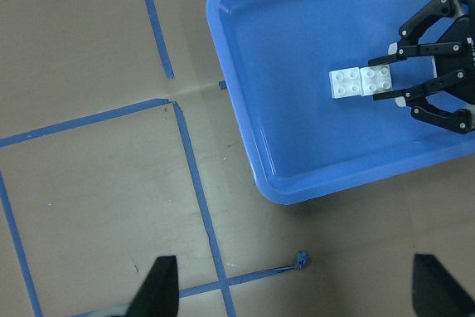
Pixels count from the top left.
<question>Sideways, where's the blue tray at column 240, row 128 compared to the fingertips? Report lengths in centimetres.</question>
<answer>left 4.5 centimetres</answer>
